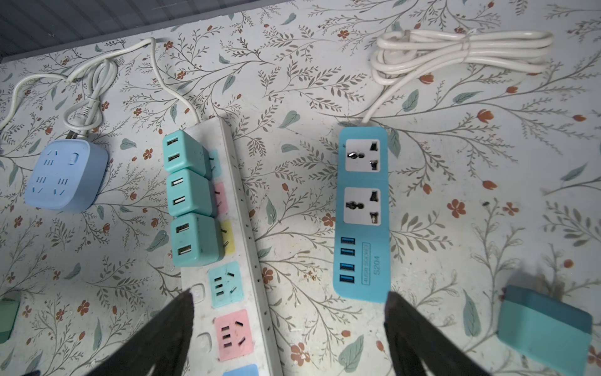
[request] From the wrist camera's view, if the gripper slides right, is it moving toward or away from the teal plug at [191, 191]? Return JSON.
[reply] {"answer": "away from"}
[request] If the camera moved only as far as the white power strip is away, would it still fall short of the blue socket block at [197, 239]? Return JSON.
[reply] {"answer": "no"}
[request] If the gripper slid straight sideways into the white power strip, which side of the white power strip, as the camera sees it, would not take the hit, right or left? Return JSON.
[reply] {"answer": "left"}
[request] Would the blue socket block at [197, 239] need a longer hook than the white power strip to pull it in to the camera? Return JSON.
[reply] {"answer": "no"}
